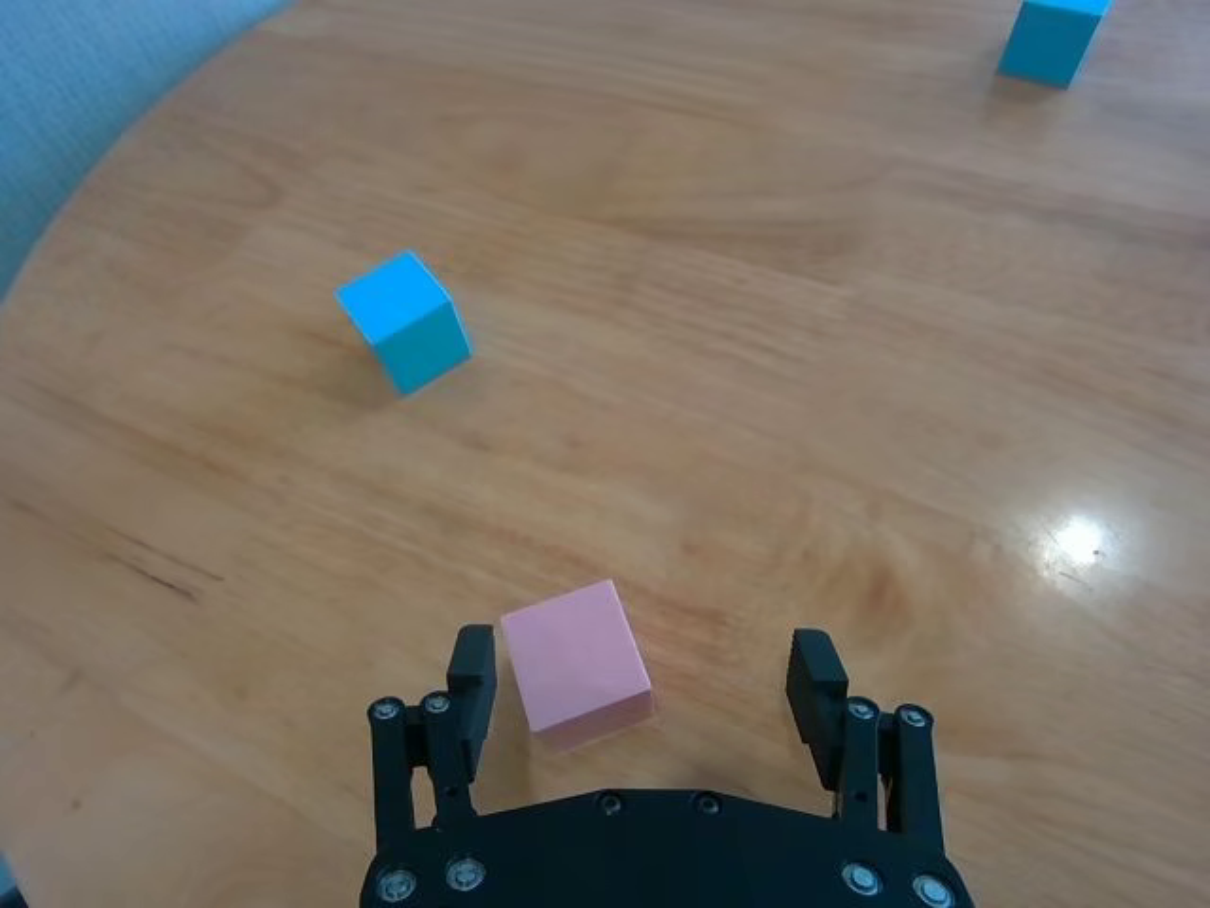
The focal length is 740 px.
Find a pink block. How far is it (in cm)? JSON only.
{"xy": [577, 663], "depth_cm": 17.8}
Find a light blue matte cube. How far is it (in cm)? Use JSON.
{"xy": [397, 303], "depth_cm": 24.5}
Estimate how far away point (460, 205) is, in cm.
31.2
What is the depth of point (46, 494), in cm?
25.8
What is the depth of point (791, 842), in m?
0.10
